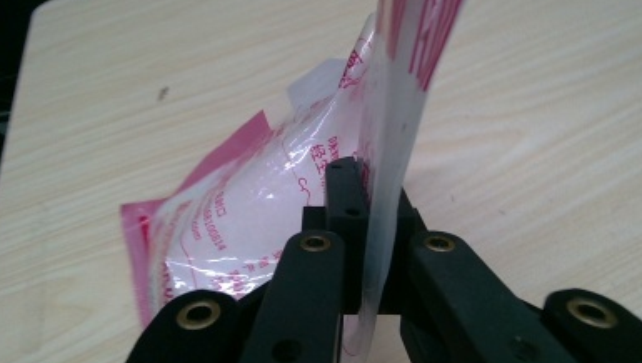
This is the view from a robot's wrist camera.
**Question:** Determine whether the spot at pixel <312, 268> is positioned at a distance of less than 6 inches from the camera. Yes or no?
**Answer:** yes

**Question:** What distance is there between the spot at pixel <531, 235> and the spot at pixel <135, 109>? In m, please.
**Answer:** roughly 0.254 metres

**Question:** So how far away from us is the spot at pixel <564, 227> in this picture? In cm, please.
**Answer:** roughly 16.4 centimetres

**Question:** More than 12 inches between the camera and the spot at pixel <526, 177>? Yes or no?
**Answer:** no

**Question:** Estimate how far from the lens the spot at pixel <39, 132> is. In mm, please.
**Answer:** roughly 252 millimetres

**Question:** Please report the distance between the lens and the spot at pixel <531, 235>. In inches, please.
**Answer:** roughly 6.5 inches

